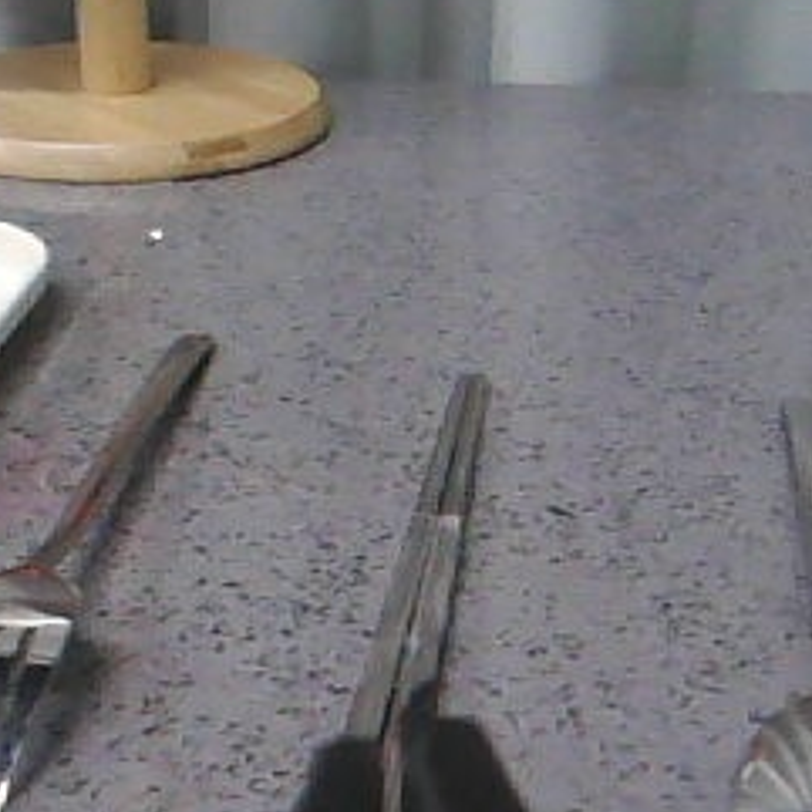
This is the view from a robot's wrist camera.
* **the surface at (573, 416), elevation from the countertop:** 0 millimeters.
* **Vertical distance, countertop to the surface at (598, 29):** 22 millimeters.
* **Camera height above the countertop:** 165 millimeters.
